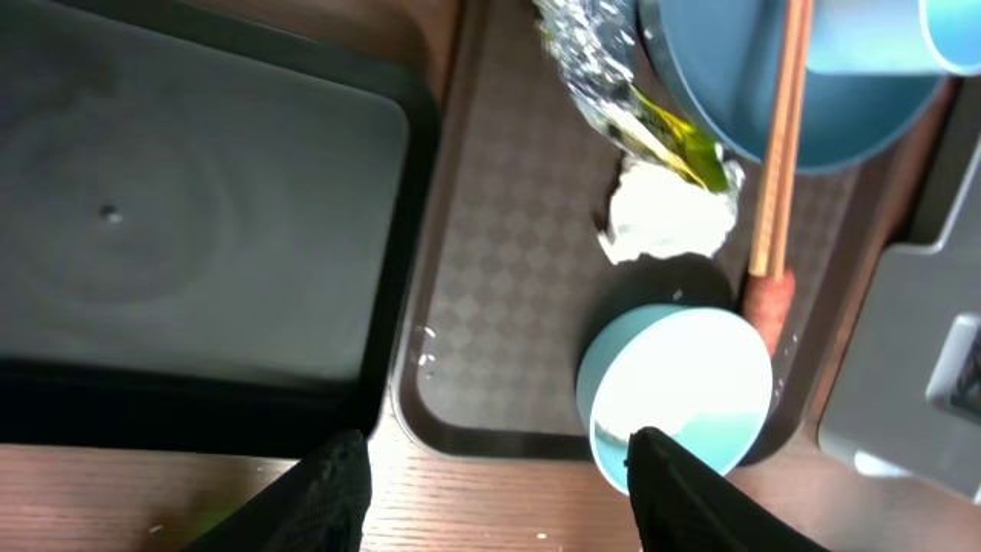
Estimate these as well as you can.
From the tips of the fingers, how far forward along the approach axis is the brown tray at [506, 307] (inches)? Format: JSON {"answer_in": 7.1}
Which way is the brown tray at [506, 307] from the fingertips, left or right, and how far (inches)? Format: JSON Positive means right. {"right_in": 0.3}
